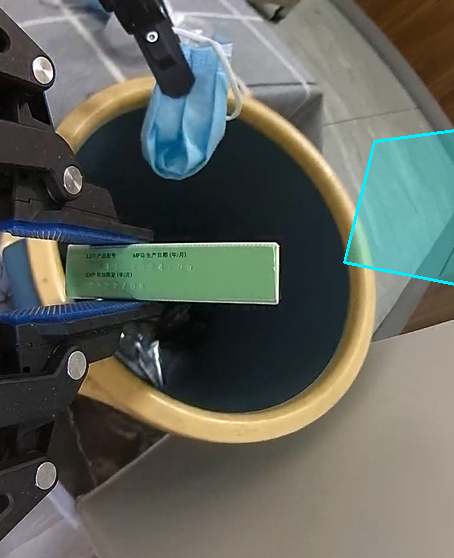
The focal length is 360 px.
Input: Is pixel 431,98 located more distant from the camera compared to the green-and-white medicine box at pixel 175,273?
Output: Yep
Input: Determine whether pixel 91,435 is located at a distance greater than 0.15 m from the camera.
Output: Yep
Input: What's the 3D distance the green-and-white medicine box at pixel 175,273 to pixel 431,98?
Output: 1.733 m
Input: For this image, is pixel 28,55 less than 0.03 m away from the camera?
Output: Nope
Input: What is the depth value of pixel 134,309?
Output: 0.108 m
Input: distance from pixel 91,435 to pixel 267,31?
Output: 0.557 m
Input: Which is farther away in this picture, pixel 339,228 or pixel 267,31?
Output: Pixel 267,31
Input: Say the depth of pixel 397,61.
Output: 1.336 m
